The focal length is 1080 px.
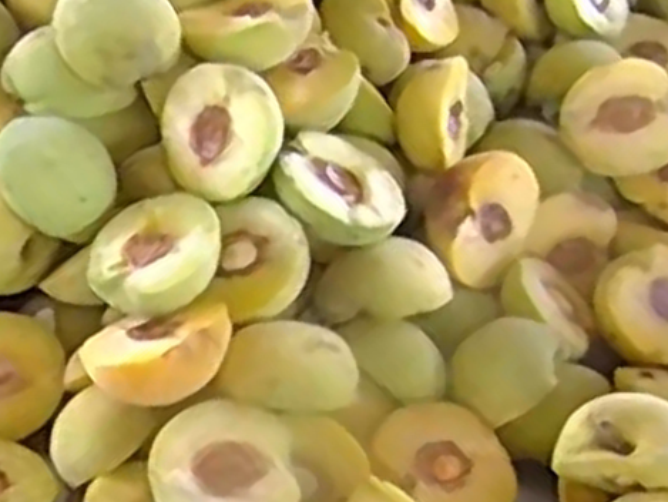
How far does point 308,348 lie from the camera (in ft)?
1.480

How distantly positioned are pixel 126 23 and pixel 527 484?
272 millimetres

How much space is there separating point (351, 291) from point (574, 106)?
173 mm

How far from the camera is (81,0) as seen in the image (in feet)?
1.579

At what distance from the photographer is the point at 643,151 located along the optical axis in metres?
0.568

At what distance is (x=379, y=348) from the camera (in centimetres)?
47.8

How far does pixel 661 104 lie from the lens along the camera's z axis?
1.866ft

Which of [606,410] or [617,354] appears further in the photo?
[617,354]

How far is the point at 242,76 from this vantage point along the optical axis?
1.545 ft

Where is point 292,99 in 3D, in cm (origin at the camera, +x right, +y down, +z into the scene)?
(-1.9, -7.0, 50.4)

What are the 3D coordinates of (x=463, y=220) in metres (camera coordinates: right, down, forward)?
(0.061, -0.014, 0.517)

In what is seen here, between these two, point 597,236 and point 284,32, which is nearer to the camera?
point 284,32

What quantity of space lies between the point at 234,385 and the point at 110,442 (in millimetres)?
58

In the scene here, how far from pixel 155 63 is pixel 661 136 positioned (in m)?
0.263

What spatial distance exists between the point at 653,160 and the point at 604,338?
0.102m

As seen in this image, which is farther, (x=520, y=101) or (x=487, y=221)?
(x=520, y=101)

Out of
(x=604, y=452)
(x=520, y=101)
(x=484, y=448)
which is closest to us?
(x=604, y=452)

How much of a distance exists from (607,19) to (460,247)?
0.212 meters

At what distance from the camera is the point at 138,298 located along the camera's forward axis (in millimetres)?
444

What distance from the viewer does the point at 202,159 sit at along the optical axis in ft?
1.595

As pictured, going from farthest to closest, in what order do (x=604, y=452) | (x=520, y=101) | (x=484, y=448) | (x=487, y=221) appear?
(x=520, y=101) > (x=487, y=221) > (x=484, y=448) > (x=604, y=452)

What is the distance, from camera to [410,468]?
0.453 meters

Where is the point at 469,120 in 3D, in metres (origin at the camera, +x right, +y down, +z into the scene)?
(0.072, -0.070, 0.585)
